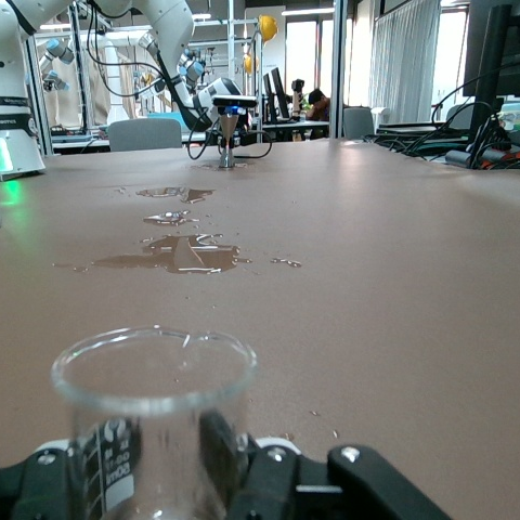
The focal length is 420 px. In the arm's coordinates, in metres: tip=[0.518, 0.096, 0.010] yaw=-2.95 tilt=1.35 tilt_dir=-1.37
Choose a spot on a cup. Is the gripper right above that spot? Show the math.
Cup: pixel (177, 452)
Spot straight below the gripper: (172, 414)
Offset right in the image ≈ 0.004 m
Offset up in the image ≈ -0.035 m
Image right, in the arm's axes = (cos(yaw), sin(yaw)) = (cos(-2.95), sin(-2.95)) = (-0.982, -0.190)
Image up, in the arm's axes = (-sin(yaw), cos(yaw)) = (0.190, -0.982)
Move = offset right × image right + offset up × image up = 0.004 × (-0.982, -0.190) + (-0.035) × (0.190, -0.982) = (-0.011, 0.034) m
New position = tip + move = (0.518, 0.096) + (-0.011, 0.034) = (0.507, 0.130) m
Length of the move = √((-0.011)² + 0.034²) = 0.036 m
Lined up (within 0.02 m)? 0.036 ≥ 0.02, so no
